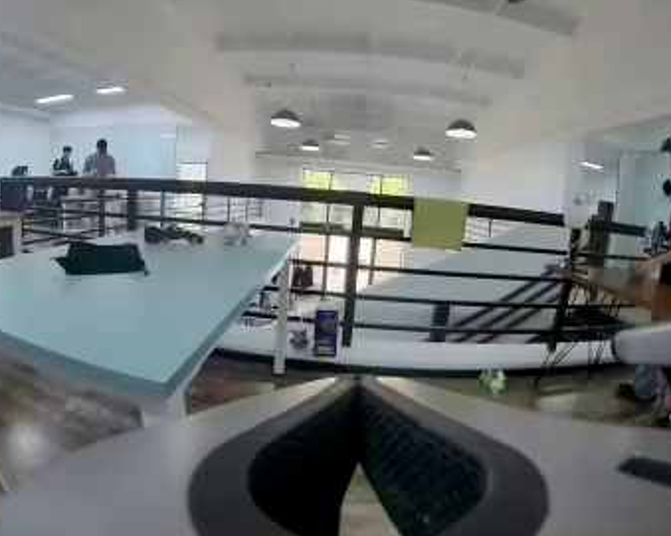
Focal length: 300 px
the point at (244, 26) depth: 3856 mm
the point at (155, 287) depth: 645 mm
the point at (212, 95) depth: 4833 mm
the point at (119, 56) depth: 2557 mm
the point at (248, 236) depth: 1279 mm
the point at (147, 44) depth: 2898 mm
